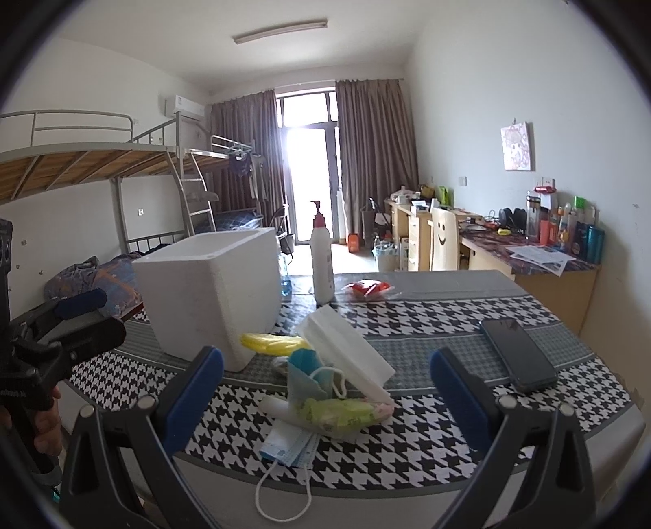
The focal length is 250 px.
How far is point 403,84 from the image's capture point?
2.94m

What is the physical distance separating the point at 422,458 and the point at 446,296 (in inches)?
14.29

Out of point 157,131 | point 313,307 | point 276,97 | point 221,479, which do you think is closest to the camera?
point 221,479

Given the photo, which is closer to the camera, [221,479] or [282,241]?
[221,479]

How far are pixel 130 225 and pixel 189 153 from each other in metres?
1.12

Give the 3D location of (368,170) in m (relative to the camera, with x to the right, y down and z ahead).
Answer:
(0.640, -1.620, 3.513)

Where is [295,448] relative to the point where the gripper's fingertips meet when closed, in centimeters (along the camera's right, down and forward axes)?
(-2.9, 11.9, 5.8)

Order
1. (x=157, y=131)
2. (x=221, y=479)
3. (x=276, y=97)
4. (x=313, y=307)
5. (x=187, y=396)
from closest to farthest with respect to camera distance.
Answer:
(x=187, y=396), (x=221, y=479), (x=313, y=307), (x=157, y=131), (x=276, y=97)

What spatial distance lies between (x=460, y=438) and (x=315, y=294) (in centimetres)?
36.9

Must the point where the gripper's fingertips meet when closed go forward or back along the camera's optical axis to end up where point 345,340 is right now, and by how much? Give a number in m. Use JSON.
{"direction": "forward", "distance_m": 0.117}

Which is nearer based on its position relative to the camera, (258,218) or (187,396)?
(187,396)

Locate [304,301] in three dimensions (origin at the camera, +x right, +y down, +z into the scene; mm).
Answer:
(-43, 49, 506)

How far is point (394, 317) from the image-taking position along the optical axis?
1.374 ft

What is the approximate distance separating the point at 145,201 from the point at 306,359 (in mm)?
3176

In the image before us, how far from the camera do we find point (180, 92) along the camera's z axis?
2487 millimetres

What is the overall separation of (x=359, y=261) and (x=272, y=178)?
6.291 ft

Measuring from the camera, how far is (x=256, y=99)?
10.542ft

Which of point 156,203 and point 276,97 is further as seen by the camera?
point 276,97

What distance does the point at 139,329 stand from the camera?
16.18 inches

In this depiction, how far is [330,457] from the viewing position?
185 mm

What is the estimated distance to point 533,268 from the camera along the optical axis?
57.4cm

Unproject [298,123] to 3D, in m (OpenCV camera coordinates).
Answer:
(-0.440, -2.501, 3.500)

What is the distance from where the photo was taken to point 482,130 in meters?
1.39

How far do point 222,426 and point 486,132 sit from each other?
7.010 feet

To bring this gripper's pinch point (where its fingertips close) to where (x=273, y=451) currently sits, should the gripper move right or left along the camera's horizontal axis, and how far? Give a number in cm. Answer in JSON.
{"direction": "left", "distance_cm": 4.7}

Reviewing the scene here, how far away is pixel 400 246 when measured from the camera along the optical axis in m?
2.61

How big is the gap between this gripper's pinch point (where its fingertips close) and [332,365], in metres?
0.10
